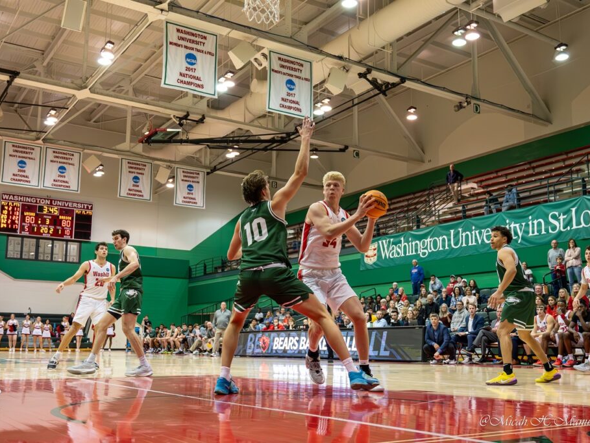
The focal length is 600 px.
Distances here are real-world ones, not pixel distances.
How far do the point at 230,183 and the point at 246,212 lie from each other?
30158 mm

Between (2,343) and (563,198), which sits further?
(2,343)

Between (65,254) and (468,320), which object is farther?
(65,254)

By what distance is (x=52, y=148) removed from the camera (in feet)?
68.8

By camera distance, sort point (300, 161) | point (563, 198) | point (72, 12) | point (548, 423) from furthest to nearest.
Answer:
point (563, 198), point (72, 12), point (300, 161), point (548, 423)

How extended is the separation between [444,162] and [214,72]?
13041 millimetres

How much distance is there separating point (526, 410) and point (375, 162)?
24050 millimetres

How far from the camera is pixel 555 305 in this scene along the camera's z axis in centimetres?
1299

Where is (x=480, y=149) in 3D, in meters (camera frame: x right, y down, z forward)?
(7.02, -2.71, 22.61)

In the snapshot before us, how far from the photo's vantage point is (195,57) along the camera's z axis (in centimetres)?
1357

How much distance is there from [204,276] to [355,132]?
520 inches

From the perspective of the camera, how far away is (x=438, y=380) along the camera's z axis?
7.14 meters

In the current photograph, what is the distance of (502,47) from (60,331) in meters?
22.7

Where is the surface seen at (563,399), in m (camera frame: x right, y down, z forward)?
(2.15, 1.43, 4.80)

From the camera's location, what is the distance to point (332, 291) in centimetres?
575

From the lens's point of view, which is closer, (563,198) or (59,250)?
(563,198)

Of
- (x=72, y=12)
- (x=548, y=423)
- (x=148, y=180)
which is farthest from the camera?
(x=148, y=180)

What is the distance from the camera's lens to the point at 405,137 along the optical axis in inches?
967

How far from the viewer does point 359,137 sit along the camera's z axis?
28.0m

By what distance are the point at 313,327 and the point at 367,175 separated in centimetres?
2260

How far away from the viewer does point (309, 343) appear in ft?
19.6

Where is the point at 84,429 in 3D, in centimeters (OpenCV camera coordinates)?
(-109, 107, 307)

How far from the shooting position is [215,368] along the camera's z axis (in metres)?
10.4
